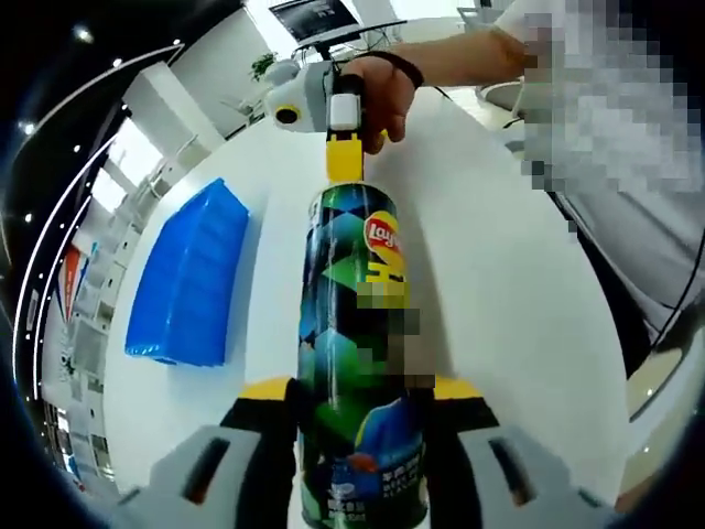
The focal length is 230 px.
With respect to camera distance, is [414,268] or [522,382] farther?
[414,268]

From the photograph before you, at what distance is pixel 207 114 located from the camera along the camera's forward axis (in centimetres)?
302.7

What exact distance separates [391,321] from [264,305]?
15.3cm

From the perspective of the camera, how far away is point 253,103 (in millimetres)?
1606

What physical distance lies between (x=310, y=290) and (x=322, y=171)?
0.23 metres

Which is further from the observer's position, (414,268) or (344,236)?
(414,268)

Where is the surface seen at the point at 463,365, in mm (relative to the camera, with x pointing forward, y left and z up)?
(131, -66, -63)

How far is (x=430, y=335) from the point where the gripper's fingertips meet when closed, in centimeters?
5.6

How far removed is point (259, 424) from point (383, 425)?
4.8cm

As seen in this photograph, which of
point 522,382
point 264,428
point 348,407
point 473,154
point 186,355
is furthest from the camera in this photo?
point 473,154

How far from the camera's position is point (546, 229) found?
0.15 metres

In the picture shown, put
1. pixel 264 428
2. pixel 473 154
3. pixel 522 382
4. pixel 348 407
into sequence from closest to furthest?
1. pixel 264 428
2. pixel 348 407
3. pixel 522 382
4. pixel 473 154

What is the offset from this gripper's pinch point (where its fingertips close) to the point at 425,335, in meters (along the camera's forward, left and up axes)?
(0.026, -0.047, 0.004)

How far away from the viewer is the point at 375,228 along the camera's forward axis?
0.419ft

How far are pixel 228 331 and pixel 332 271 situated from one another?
0.17 m

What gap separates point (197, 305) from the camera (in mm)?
180

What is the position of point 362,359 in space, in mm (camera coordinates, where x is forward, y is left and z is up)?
(92, -1, -38)

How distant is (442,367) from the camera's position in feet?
0.45

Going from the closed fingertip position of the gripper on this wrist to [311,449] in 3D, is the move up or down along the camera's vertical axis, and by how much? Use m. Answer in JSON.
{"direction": "down", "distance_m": 0.027}

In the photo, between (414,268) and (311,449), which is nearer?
(311,449)

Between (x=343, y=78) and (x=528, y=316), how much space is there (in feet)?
0.78

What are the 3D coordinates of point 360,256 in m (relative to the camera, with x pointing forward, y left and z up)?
(0.117, 0.000, 0.006)

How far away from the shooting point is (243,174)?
0.40 meters

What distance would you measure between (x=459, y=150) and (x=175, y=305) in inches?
13.01

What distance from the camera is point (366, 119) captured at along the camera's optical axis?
0.20 m

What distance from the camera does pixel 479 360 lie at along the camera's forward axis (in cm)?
12.8

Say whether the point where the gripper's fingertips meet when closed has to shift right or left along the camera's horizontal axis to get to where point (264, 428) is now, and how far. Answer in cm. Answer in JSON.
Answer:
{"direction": "left", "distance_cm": 2.9}
